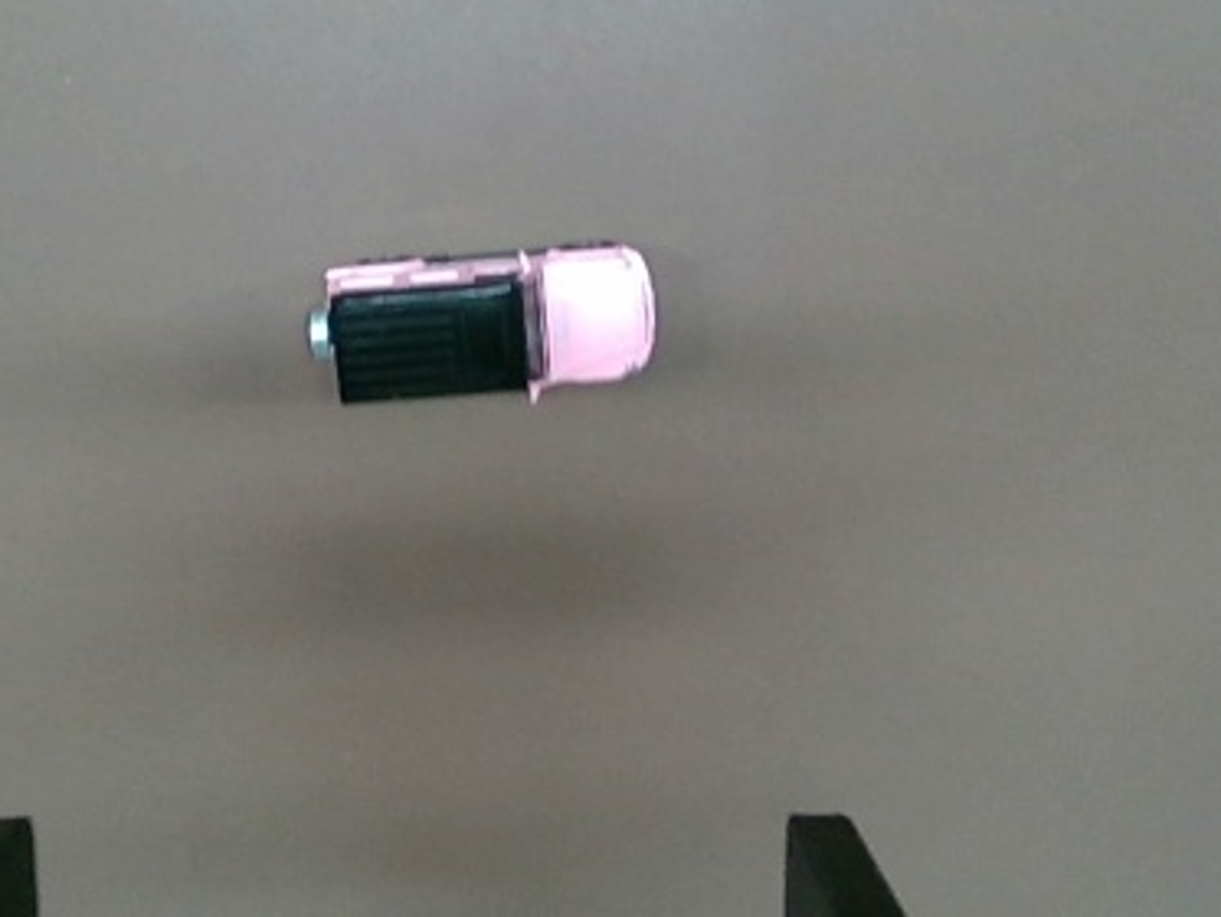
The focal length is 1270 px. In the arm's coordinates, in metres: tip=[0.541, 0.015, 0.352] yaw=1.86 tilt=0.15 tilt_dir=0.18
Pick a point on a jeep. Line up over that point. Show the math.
Jeep: at (489, 329)
Going straight down, the gripper lands at: (479, 323)
Error right in the image ~ 0.004 m
Error up in the image ~ -0.002 m
Image right, in the arm's axes = (cos(yaw), sin(yaw)) = (cos(1.86), sin(1.86)) = (-0.285, 0.958)
Image up, in the arm's axes = (-sin(yaw), cos(yaw)) = (-0.958, -0.285)
Move = error right * image right + error up * image up = 0.004 * (-0.285, 0.958) + (-0.002) * (-0.958, -0.285) = (0.001, 0.004) m
Goal = tip + move = (0.541, 0.015) + (0.001, 0.004) = (0.542, 0.019) m
Distance to move = sqrt(0.001**2 + 0.004**2) = 0.004 m
Lined up already (within 0.02 m)? 0.004 < 0.02, so yes
